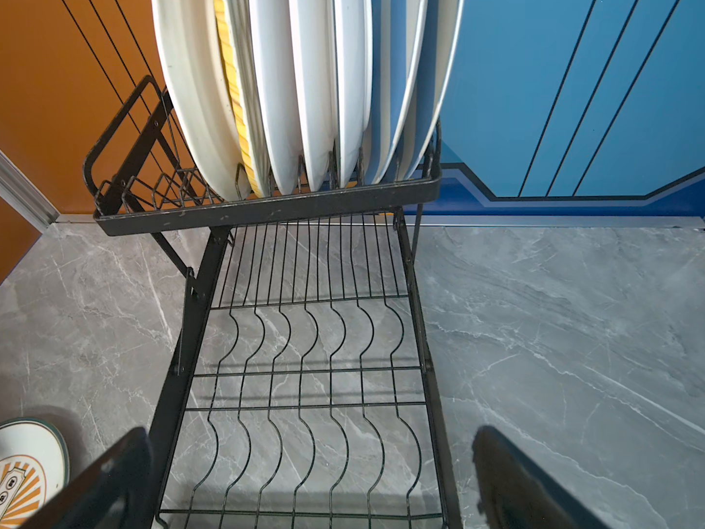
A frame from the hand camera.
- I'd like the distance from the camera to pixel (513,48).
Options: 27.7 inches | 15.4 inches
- 15.4 inches
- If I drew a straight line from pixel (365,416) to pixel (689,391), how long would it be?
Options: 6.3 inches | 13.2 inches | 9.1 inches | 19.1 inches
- 13.2 inches
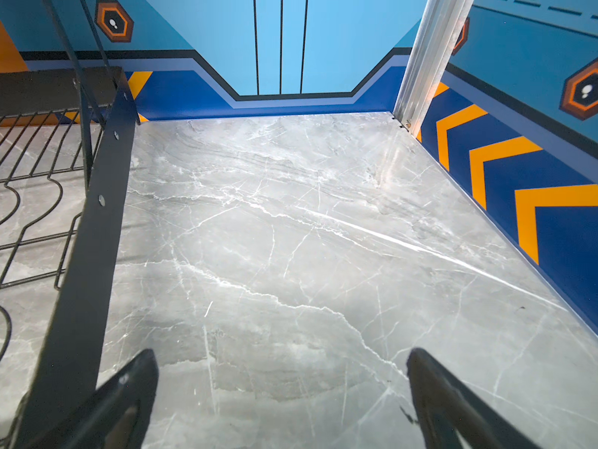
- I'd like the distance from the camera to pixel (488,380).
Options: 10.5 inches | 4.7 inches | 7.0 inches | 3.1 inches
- 7.0 inches
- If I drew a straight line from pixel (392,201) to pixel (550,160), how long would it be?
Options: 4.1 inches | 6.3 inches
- 6.3 inches
